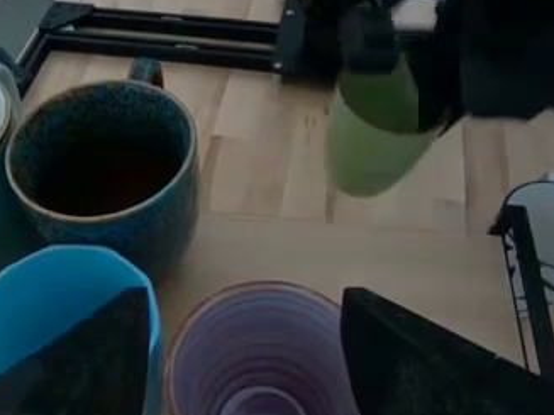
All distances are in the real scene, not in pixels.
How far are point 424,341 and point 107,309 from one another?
0.168 feet

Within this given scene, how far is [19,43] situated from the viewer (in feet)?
6.850

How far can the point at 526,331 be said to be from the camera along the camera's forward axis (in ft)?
1.101

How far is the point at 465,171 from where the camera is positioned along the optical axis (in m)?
0.626

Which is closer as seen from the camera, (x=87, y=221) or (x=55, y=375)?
(x=55, y=375)

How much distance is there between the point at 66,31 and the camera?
724 mm

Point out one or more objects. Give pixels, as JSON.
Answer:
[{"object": "light green mug", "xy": [380, 119]}]

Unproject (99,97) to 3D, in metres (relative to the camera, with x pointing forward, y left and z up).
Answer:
(0.308, 0.103, 0.064)

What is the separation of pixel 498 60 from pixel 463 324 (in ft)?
0.523

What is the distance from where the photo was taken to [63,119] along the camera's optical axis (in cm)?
30.1

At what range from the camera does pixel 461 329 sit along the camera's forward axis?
35.3 cm

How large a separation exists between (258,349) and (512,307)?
18.4 cm

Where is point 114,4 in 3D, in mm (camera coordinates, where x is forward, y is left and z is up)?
(777, 237, 295)

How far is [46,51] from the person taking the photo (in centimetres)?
71.0

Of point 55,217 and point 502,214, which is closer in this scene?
point 55,217

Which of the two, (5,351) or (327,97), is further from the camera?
(327,97)

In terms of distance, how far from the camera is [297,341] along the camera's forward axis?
0.260 meters

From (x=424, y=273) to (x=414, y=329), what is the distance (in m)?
0.296
